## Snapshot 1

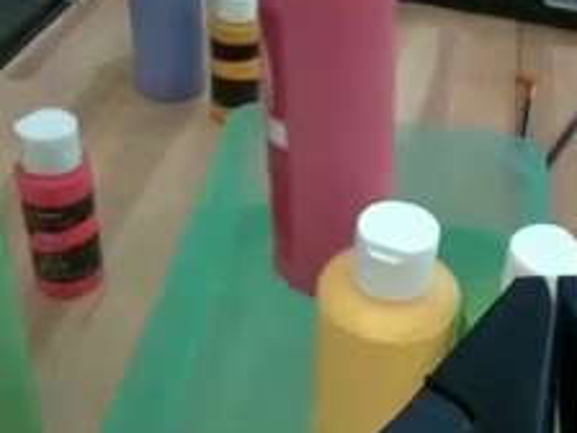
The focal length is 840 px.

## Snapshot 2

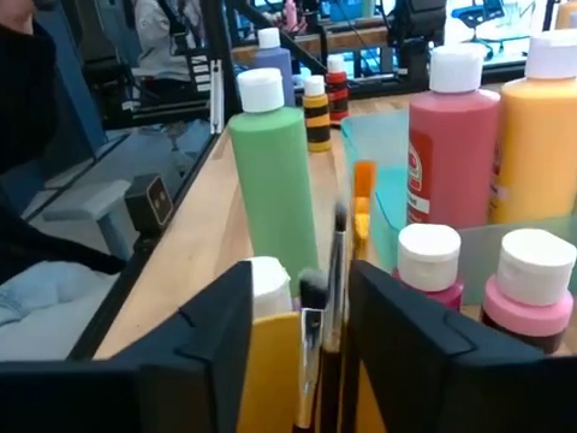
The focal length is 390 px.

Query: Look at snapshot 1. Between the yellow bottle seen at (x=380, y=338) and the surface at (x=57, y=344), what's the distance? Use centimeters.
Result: 22.8 cm.
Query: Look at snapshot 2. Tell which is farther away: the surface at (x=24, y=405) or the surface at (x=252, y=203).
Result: The surface at (x=252, y=203).
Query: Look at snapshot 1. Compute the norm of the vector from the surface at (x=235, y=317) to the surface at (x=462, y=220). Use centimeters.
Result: 15.7 cm.
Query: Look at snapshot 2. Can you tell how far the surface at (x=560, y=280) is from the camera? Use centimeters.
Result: 16.2 cm.
